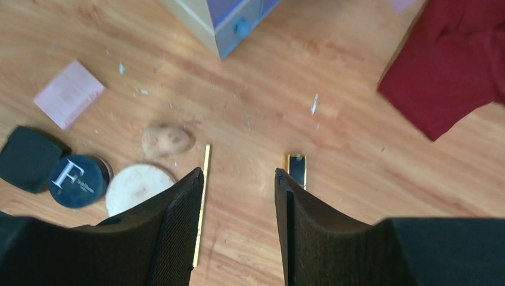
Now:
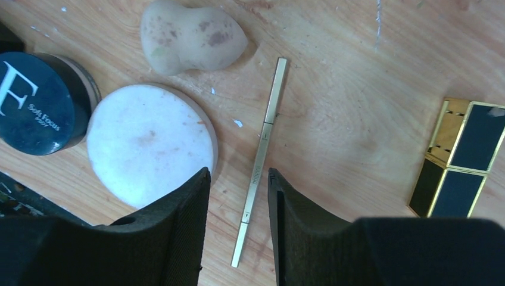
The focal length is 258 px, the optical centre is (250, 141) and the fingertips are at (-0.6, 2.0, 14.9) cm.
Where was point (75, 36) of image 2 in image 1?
[101, 143]
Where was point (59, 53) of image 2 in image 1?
[91, 153]
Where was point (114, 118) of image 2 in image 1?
[122, 183]
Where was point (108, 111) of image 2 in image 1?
[119, 180]
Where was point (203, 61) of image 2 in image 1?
[170, 150]
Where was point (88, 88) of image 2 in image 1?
[108, 169]
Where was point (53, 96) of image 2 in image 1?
[92, 174]
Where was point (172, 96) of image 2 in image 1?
[155, 168]
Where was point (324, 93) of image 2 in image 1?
[231, 158]
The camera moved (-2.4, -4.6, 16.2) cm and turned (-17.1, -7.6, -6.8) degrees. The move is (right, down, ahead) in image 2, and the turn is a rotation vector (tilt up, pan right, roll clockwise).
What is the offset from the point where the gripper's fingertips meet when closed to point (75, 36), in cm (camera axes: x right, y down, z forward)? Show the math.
In image 1: (101, 143)
Lens distortion: small
Without the rotation = (101, 143) rotated by (17.1, 7.6, 6.8) degrees = (143, 51)
Disparity in x = 143 - 75 = 68 px
Pixels from centre = 143 - 250 = -107 px
Depth = (focal length × move right - pixels from centre × move ahead) / disparity = (258 × (-2.4) - (-107) × 16.2) / 68 = (-619.2 - (-1733.4)) / 68 = 1114.2 / 68 = 16.4 cm
Right of the camera ≈ -11.3 cm
Down from the camera ≈ -6.8 cm
From the fingertips = (right, down, depth) - fingertips = (-11.3, -6.8, 16.4) - (-0.6, 2.0, 14.9) = (-10.7, -8.8, 1.5) cm
Is that point where the fingertips would close? no
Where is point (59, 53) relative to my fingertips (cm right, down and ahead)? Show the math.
In image 1: (91, 153)
Lens distortion: small
Without the rotation = (91, 153) rotated by (17.1, 7.6, 6.8) degrees = (134, 60)
Disparity in x = 134 - 59 = 75 px
Pixels from centre = 134 - 250 = -116 px
Depth = (focal length × move right - pixels from centre × move ahead) / disparity = (258 × (-2.4) - (-116) × 16.2) / 75 = (-619.2 - (-1879.2)) / 75 = 1260 / 75 = 16.8 cm
Right of the camera ≈ -12.6 cm
Down from the camera ≈ -5.8 cm
From the fingertips = (right, down, depth) - fingertips = (-12.6, -5.8, 16.8) - (-0.6, 2.0, 14.9) = (-12.0, -7.8, 1.9) cm
Is that point where the fingertips would close? no
